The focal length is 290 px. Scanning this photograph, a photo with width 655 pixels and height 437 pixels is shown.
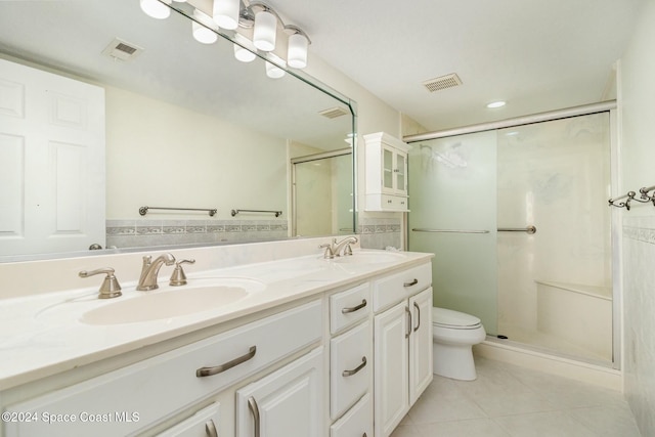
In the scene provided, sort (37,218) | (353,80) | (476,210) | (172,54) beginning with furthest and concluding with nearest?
(476,210), (353,80), (172,54), (37,218)

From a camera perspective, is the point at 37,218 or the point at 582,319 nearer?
the point at 37,218

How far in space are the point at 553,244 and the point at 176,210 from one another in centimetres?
328

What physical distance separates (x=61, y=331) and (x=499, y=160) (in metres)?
3.50

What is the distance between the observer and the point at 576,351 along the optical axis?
2242mm

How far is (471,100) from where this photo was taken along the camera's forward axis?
8.06 feet

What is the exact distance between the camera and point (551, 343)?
96.4 inches

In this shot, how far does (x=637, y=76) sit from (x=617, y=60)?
1.59 feet

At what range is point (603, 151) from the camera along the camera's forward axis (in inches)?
101

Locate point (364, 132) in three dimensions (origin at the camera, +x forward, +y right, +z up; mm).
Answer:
(2197, 285, 657)

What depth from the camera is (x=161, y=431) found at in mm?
542

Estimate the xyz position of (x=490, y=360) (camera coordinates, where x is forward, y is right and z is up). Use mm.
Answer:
(2203, 1250, -1090)

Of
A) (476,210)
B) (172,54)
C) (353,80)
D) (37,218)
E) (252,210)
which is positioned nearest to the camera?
(37,218)

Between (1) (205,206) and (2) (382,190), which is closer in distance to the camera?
(1) (205,206)

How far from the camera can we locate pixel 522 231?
292 cm

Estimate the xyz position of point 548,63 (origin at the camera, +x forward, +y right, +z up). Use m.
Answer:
(1.89, 1.45, 1.01)

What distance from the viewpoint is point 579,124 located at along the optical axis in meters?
2.70

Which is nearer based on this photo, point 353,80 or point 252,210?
point 252,210

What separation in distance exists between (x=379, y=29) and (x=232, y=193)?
1185 mm

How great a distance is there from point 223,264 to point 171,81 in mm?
741

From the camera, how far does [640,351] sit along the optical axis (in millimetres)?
1431

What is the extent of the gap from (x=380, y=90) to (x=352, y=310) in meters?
1.83

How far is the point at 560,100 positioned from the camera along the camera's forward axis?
245cm
